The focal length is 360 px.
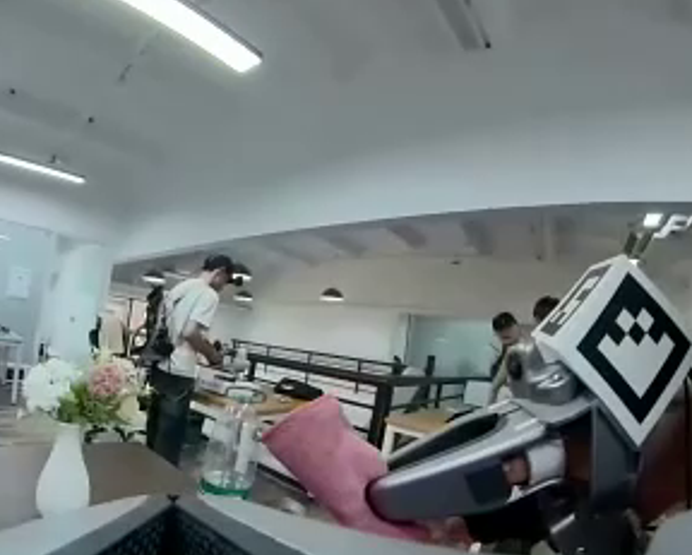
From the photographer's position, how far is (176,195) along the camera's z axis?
13.642 feet

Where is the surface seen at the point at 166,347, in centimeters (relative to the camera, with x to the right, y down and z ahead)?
(-99.8, 40.2, 188.0)

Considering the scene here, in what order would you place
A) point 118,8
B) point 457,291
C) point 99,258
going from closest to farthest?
1. point 118,8
2. point 99,258
3. point 457,291

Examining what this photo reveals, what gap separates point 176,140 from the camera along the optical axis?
4.066m

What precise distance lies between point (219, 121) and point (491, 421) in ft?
13.849

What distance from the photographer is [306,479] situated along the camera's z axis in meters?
0.197

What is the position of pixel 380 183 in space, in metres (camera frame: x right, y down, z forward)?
(0.277, -0.691, 2.863)

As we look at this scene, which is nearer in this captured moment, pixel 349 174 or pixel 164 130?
pixel 349 174

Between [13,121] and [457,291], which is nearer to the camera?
[13,121]

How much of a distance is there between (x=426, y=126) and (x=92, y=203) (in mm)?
4499

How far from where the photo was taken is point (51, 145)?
3.591 m

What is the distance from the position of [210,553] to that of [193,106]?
415.5 centimetres

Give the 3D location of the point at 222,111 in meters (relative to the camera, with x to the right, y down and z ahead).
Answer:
(-1.175, -1.802, 3.595)

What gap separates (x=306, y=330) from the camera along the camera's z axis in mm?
5497

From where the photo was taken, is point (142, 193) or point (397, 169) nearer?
point (397, 169)

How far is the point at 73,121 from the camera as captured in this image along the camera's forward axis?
10.897 ft

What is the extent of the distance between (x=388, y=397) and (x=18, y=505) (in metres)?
2.439

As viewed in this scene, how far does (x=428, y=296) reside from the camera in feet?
18.126

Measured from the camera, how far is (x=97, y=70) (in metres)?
2.706

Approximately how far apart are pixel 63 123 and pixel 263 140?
8.274ft

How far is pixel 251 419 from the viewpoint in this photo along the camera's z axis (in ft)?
1.770

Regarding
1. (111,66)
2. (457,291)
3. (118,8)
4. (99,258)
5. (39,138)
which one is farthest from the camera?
(457,291)

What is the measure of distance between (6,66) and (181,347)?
3432 millimetres
